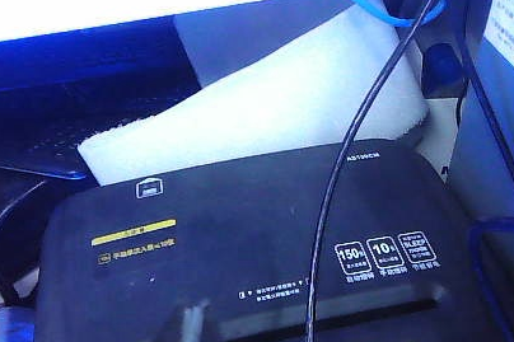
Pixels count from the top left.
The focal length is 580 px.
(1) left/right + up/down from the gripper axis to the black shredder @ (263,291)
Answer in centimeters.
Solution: Move the gripper 1.8 cm right and 25.5 cm down.
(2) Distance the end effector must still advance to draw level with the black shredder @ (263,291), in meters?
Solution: Looks like 0.210 m.
